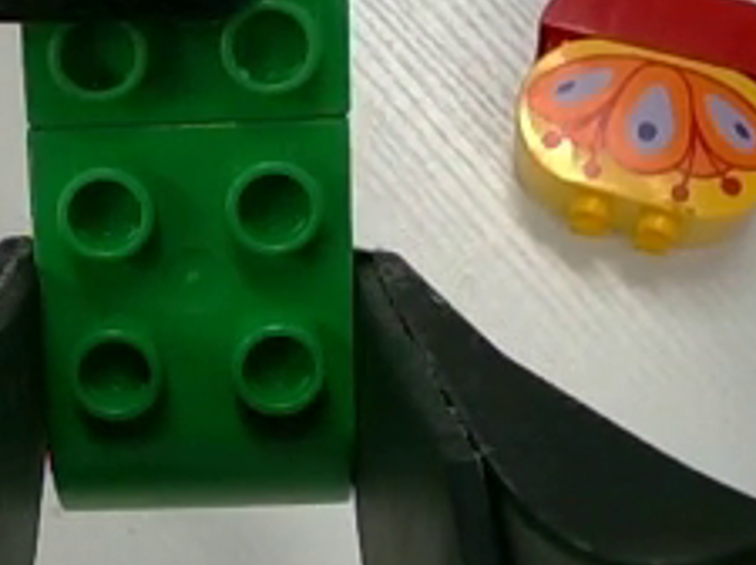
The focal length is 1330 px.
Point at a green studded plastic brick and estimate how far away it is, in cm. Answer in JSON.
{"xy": [189, 243], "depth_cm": 13.0}
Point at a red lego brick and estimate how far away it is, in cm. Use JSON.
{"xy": [673, 18], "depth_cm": 32.2}
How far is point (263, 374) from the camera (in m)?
0.132
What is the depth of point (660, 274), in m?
0.332
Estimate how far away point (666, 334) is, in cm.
32.7
